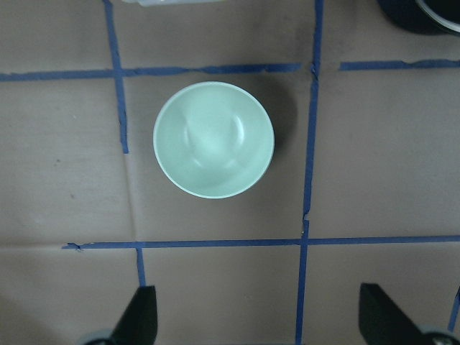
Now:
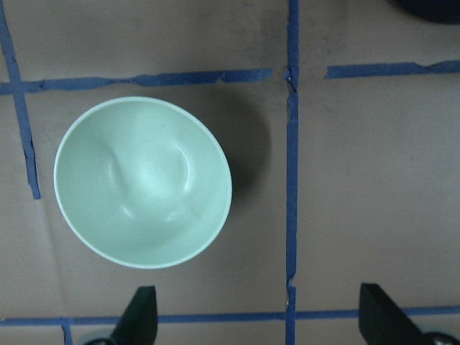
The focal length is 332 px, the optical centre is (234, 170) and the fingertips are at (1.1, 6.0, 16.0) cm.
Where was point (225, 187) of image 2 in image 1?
[268, 145]
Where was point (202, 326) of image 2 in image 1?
[240, 248]
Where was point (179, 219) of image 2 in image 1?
[230, 168]
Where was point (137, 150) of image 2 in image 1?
[203, 119]
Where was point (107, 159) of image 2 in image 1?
[183, 125]
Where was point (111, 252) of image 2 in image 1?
[185, 187]
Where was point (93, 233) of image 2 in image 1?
[175, 174]
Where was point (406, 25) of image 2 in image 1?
[397, 34]
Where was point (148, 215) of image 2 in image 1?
[208, 165]
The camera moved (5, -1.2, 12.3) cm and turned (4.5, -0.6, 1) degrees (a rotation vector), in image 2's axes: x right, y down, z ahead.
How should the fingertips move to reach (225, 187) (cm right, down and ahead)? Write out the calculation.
Same point in image 1: (268, 145)
Lens distortion: small
With the camera's turn undone = (268, 145) rotated by (-4.5, 0.6, -1) degrees = (271, 170)
Disparity in x = 271 − 225 = 46 px
Pixels from centre = 271 − 234 = 37 px
Depth = (focal length × move right − pixels from centre × move ahead) ÷ disparity = (332 × 5 − 37 × 12.3) ÷ 46 = (1660 − 455.1) ÷ 46 = 1204.9 ÷ 46 = 26.2 cm
Right of the camera = (x − centre x) × depth ÷ focal length = (225 − 234) × 26.2 ÷ 332 = -0.7 cm
Down from the camera = (y − centre y) × depth ÷ focal length = (187 − 170) × 26.2 ÷ 332 = 1.3 cm
From the fingertips = (right, down, depth) − fingertips = (-0.7, 1.3, 26.2) − (1.1, 6.0, 16.0) = (-1.8, -4.7, 10.2) cm
If I closed now, would that point be between the fingertips? no
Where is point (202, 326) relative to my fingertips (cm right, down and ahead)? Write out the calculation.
Same point in image 1: (240, 248)
Lens distortion: small
With the camera's turn undone = (240, 248) rotated by (-4.5, 0.6, -1) degrees = (245, 276)
Disparity in y = 276 − 326 = -50 px
Pixels from centre = 276 − 170 = 106 px
Depth = (focal length × move down − pixels from centre × move ahead) ÷ disparity = (332 × (-1.2) − 106 × 12.3) ÷ (-50) = (-398.4 − 1303.8) ÷ (-50) = -1702.2 ÷ (-50) = 34.0 cm
Right of the camera = (x − centre x) × depth ÷ focal length = (202 − 234) × 34.0 ÷ 332 = -3.3 cm
Down from the camera = (y − centre y) × depth ÷ focal length = (326 − 170) × 34.0 ÷ 332 = 16.0 cm
From the fingertips = (right, down, depth) − fingertips = (-3.3, 16.0, 34.0) − (1.1, 6.0, 16.0) = (-4.4, 10.0, 18.0) cm
If I closed now, would that point be between the fingertips? no
